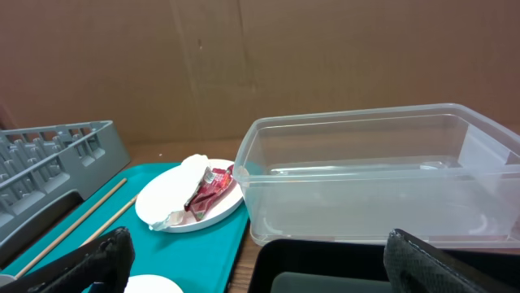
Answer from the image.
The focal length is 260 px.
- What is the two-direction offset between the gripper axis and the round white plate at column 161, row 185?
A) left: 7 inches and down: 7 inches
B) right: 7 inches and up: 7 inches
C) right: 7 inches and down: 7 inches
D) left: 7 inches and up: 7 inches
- A)
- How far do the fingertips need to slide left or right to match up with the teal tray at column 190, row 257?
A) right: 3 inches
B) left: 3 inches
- B)
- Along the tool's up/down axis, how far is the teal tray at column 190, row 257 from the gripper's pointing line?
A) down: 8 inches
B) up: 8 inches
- A)
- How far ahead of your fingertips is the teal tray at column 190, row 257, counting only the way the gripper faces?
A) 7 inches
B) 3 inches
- A)
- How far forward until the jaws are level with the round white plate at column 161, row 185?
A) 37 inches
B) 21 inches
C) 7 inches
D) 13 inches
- D)
